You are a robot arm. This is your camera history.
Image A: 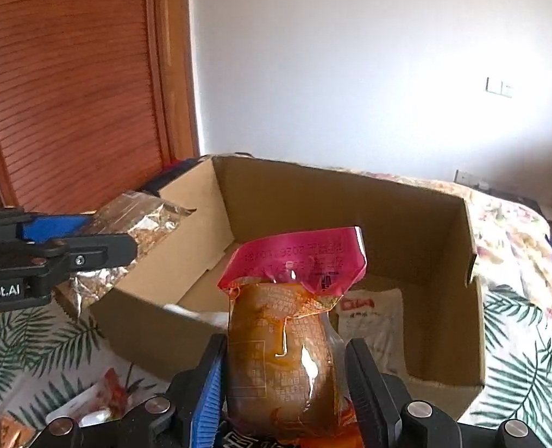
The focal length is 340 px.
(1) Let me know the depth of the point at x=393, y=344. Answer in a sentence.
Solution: The camera's distance to the point at x=393, y=344 comes out to 1.0 ft.
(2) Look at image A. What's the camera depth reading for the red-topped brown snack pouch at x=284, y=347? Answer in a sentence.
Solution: From the look of it, the red-topped brown snack pouch at x=284, y=347 is 0.3 ft from the camera.
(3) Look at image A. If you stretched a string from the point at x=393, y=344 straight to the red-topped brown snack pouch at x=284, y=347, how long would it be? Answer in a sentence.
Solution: The straight-line distance between the point at x=393, y=344 and the red-topped brown snack pouch at x=284, y=347 is 0.8 ft.
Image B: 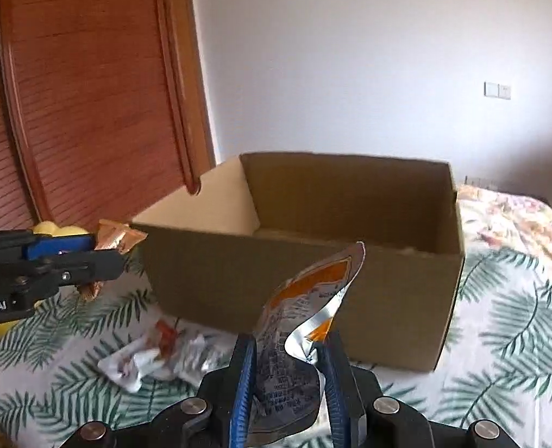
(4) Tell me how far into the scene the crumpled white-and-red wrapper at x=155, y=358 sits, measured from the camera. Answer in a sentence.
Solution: Seen from the camera, the crumpled white-and-red wrapper at x=155, y=358 lies at a depth of 1.0 ft.
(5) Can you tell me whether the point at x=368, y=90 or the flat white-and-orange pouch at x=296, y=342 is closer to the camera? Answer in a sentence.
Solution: Between the point at x=368, y=90 and the flat white-and-orange pouch at x=296, y=342, the one closer to the camera is the flat white-and-orange pouch at x=296, y=342.
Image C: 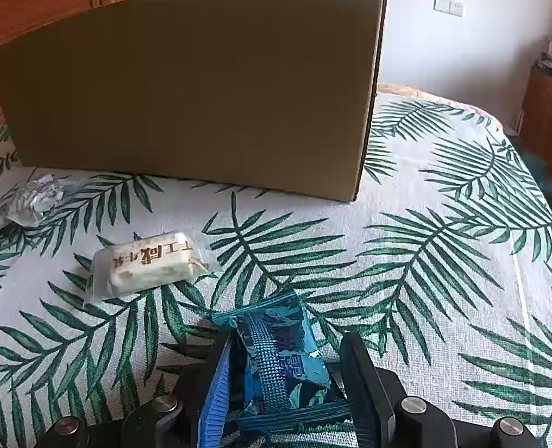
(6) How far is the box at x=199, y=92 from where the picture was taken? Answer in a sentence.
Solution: The box at x=199, y=92 sits 0.6 ft from the camera.
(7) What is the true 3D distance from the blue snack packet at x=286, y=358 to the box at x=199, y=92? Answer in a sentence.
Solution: The actual distance between the blue snack packet at x=286, y=358 and the box at x=199, y=92 is close to 0.5 ft.
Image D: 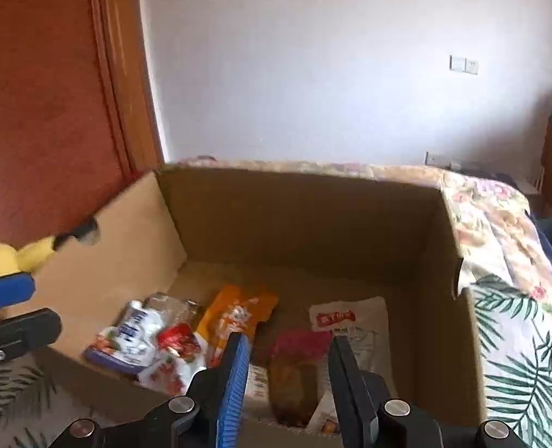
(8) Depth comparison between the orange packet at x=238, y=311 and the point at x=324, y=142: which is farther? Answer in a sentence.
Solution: Looking at the orange packet at x=238, y=311 and the point at x=324, y=142, the one further back is the point at x=324, y=142.
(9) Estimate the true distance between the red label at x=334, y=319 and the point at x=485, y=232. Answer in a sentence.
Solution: Measured point to point, the red label at x=334, y=319 and the point at x=485, y=232 are 2.6 ft apart.
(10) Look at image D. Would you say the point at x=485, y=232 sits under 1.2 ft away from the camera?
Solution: no
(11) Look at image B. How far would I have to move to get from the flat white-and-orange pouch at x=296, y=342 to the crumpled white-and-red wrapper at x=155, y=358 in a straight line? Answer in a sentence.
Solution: Measured point to point, the flat white-and-orange pouch at x=296, y=342 and the crumpled white-and-red wrapper at x=155, y=358 are 0.8 ft apart.
